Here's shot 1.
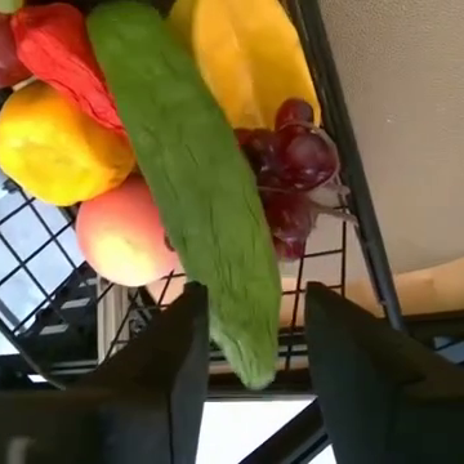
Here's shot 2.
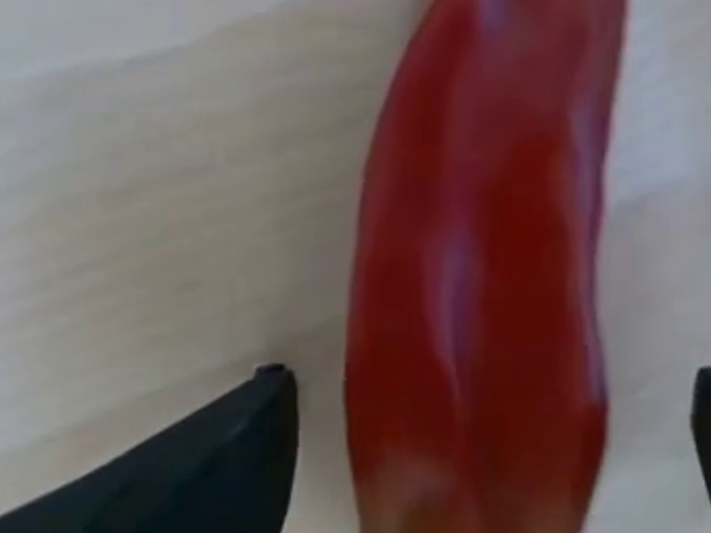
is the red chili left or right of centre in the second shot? right
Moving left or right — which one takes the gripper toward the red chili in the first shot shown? left
